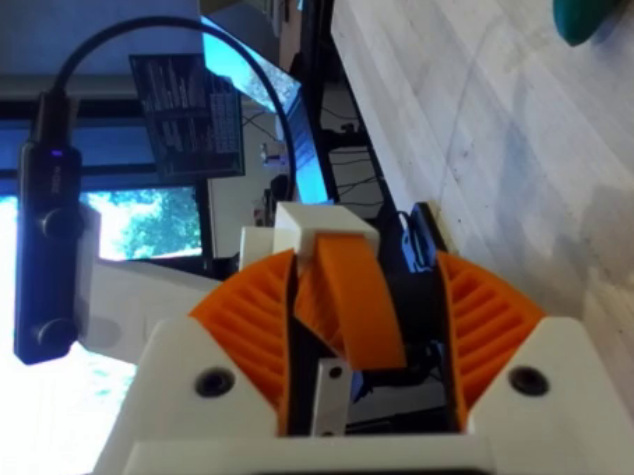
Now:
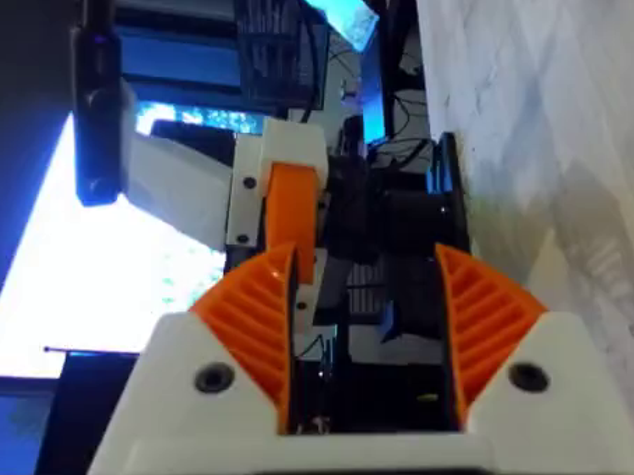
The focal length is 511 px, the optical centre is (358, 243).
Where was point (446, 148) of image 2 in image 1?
[423, 220]
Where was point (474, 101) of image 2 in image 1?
[447, 169]
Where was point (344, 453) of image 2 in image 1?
on the gripper
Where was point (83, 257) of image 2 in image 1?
[2, 376]
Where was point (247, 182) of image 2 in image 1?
hidden
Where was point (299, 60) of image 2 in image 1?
[214, 130]
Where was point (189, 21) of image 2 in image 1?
[85, 105]
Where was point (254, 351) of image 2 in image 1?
on the gripper
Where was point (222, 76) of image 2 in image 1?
[130, 154]
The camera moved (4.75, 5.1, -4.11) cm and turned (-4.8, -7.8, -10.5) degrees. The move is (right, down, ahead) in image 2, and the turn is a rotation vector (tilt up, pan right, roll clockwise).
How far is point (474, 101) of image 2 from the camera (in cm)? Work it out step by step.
Same point in image 1: (447, 169)
Lens distortion: small
With the camera's turn undone = (447, 169) rotated by (4.8, 7.8, 10.5) degrees = (539, 146)
Parallax in x = 539 - 474 = 65 px
Pixels from centre = 539 - 358 = 181 px
Depth = (focal length * move right - pixels from centre * move ahead) / parallax = (511 * 4.75 - 181 * (-4.11)) / 65 = (2427.25 - (-743.91)) / 65 = 3171.16 / 65 = 48.8 cm
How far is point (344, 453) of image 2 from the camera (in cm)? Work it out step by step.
Same point in image 1: it moves with the camera, so can't triangulate
Depth by eye: about 9.2 cm
